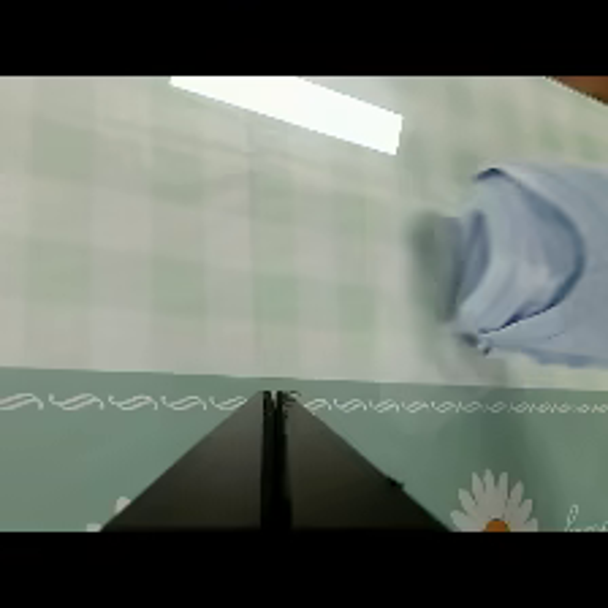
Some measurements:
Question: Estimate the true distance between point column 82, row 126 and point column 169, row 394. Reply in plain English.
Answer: distance from point column 82, row 126 to point column 169, row 394 is roughly 182 millimeters

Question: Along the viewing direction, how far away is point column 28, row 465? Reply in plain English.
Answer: Relative to the camera, point column 28, row 465 sits at a depth of 356 millimeters.

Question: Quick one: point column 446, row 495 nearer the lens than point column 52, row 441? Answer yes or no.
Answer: no

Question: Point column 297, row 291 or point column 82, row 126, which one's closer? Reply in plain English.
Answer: For point column 82, row 126 versus point column 297, row 291, closer to the camera is point column 82, row 126.

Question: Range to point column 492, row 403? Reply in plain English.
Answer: The depth of point column 492, row 403 is 589 millimeters.

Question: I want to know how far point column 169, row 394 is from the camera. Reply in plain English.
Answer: In this image, the depth of point column 169, row 394 is roughly 412 millimeters.

